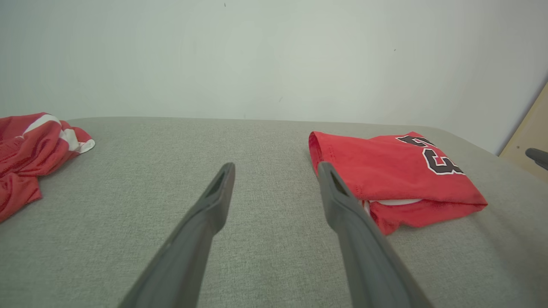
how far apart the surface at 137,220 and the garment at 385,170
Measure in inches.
11.1
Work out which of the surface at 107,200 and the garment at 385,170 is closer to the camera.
surface at 107,200
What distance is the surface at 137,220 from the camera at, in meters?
0.203
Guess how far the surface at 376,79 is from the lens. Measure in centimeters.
69.8
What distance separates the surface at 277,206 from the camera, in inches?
9.2
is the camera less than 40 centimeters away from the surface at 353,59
nope
